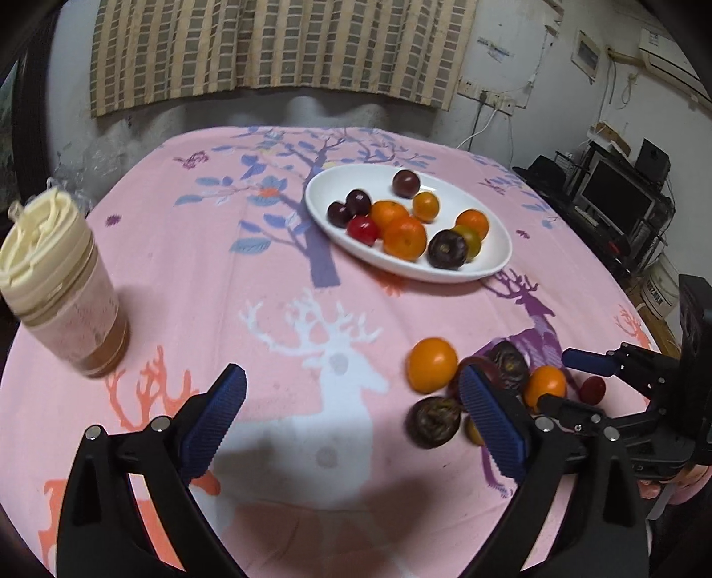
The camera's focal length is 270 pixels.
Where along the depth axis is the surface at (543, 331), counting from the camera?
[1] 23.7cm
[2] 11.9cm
1
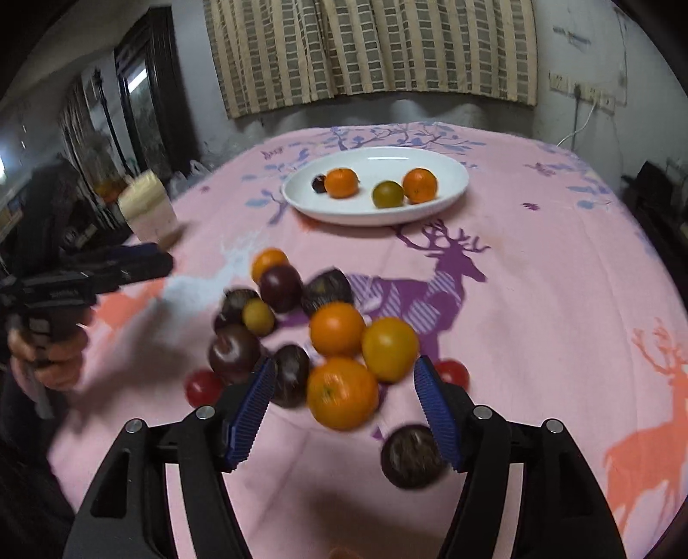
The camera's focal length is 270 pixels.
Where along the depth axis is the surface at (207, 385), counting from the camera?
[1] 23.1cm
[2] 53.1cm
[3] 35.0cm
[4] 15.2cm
4
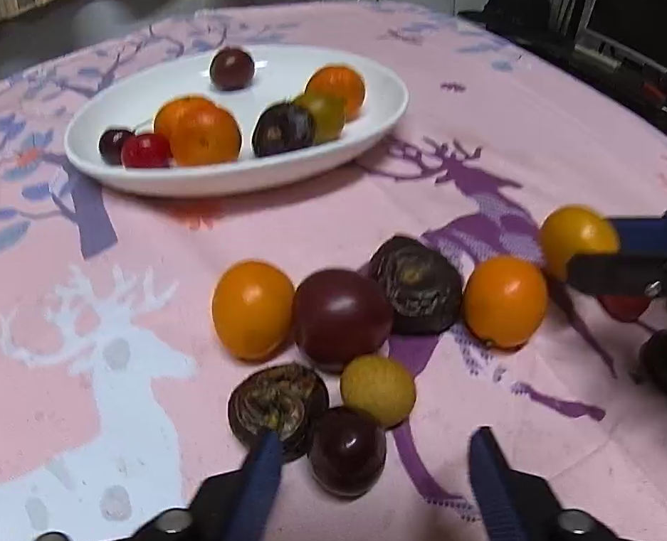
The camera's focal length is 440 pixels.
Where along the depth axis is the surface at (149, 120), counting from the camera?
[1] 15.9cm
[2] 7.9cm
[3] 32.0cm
3
